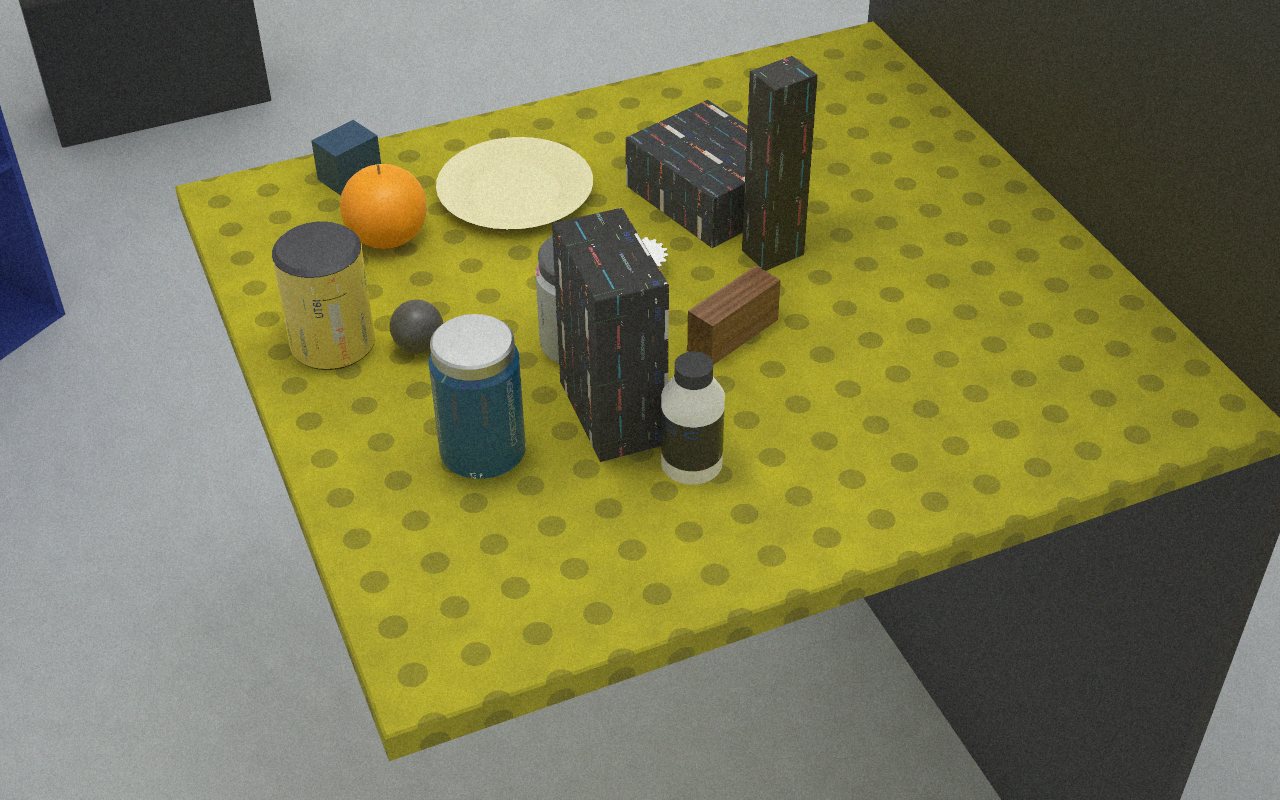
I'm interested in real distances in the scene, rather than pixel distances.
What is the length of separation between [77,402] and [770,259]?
1.52m

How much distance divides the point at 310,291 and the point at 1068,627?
92.9 centimetres

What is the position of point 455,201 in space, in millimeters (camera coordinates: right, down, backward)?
(-177, -190, -1609)

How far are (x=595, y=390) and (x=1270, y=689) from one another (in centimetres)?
133.3

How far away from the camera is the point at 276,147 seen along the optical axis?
125.38 inches

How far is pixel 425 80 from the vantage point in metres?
3.35

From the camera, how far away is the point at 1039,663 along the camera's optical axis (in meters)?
1.92

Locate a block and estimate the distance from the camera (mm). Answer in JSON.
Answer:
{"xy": [734, 314], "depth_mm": 1437}

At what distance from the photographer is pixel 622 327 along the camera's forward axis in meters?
1.28

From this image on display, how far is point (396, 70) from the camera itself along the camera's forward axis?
3.38 meters

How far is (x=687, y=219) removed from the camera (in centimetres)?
158.3

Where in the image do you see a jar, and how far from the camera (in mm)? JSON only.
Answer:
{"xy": [477, 396], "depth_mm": 1285}

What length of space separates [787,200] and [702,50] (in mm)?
1996

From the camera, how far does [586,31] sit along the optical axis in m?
3.48

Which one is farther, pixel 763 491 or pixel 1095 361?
pixel 1095 361

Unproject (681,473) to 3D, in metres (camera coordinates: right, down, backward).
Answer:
(0.033, 0.059, -1.342)

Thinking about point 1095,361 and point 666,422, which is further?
point 1095,361

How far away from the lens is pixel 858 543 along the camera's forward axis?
1.30 metres
